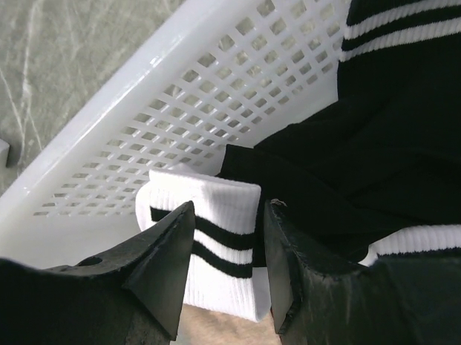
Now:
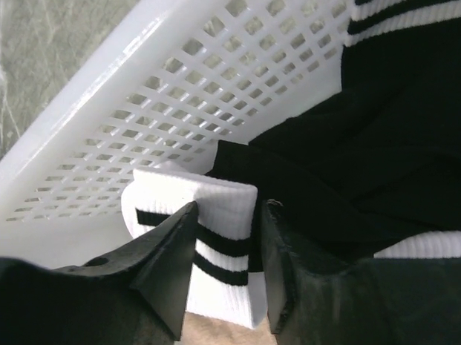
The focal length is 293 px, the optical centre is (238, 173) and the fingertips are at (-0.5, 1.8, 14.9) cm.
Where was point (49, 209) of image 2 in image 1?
[71, 206]
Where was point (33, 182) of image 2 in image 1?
[60, 179]
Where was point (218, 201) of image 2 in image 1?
[225, 199]
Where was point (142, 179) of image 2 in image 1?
[156, 178]
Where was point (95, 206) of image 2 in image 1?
[111, 206]
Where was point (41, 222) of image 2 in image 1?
[63, 219]
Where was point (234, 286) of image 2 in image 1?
[239, 279]
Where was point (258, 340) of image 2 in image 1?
[261, 334]
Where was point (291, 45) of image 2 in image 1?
[292, 60]
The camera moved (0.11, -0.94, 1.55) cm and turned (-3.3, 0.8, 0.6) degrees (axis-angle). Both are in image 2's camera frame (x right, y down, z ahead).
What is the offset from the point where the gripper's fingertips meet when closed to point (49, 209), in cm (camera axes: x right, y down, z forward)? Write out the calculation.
Same point in image 1: (71, 206)
Lens distortion: small
With the camera's turn undone = (71, 206) rotated by (3.3, -0.8, -0.6) degrees = (67, 191)
Shift in x = 67 − 49 = 18 px
Pixels from centre = 67 − 238 = -171 px
Depth = (focal length × move right − pixels from centre × move ahead) ÷ shift = (293 × 0.11 − (-171) × 1.55) ÷ 18 = (32.23 − (-265.05)) ÷ 18 = 297.28 ÷ 18 = 16.5 cm
Right of the camera ≈ -10.8 cm
Down from the camera ≈ 2.0 cm
Offset = (right, down, depth) − fingertips = (-10.8, 2.0, 16.5) − (-0.5, 1.8, 14.9) = (-10.3, 0.2, 1.6) cm
Would closing now pinch that exact spot? no
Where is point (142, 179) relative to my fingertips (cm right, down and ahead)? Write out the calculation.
Same point in image 1: (156, 178)
Lens distortion: small
With the camera's turn undone = (156, 178) rotated by (3.3, -0.8, -0.6) degrees = (151, 162)
Shift in y = 162 − 179 = -17 px
Pixels from centre = 162 − 173 = -11 px
Depth = (focal length × move down − pixels from centre × move ahead) ÷ shift = (293 × (-0.94) − (-11) × 1.55) ÷ (-17) = (-275.42 − (-17.05)) ÷ (-17) = -258.37 ÷ (-17) = 15.2 cm
Right of the camera = (x − centre x) × depth ÷ focal length = (142 − 238) × 15.2 ÷ 293 = -5.0 cm
Down from the camera = (y − centre y) × depth ÷ focal length = (179 − 173) × 15.2 ÷ 293 = 0.3 cm
Offset = (right, down, depth) − fingertips = (-5.0, 0.3, 15.2) − (-0.5, 1.8, 14.9) = (-4.5, -1.5, 0.3) cm
Would closing now pinch that exact spot? maybe
